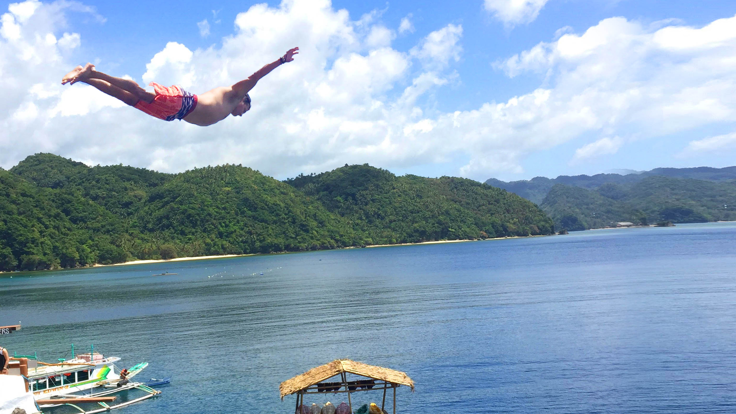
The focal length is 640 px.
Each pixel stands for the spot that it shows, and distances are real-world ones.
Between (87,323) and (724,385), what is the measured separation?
49.2 meters

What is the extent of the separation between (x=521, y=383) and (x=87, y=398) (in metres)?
20.6

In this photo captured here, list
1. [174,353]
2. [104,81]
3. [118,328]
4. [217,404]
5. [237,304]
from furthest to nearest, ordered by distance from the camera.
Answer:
[237,304]
[118,328]
[174,353]
[217,404]
[104,81]

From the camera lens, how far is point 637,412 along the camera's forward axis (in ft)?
80.6

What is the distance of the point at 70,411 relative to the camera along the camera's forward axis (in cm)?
3082

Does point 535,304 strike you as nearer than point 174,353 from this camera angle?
No

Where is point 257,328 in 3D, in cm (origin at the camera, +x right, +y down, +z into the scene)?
(-847, 931, 4943)

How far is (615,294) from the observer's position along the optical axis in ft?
193

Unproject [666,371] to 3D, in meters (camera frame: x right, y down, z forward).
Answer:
(14.42, 7.92, 30.23)

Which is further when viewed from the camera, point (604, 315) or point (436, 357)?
point (604, 315)

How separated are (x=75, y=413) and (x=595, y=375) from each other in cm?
2465

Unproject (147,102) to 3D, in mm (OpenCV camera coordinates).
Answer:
(-1484, -707, 4363)

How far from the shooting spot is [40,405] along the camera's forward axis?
99.9 feet

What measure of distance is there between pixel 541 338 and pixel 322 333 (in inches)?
610

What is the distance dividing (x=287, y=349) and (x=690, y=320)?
26891mm

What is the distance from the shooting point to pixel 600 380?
2933 centimetres

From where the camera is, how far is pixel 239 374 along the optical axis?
3444 centimetres

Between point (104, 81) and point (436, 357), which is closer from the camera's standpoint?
point (104, 81)

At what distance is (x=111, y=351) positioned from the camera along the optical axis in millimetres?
42356

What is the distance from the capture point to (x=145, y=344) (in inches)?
1768

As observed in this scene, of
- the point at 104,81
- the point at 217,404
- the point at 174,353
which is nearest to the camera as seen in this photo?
the point at 104,81

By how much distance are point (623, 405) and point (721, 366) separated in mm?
8325

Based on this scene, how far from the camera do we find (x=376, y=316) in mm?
52958
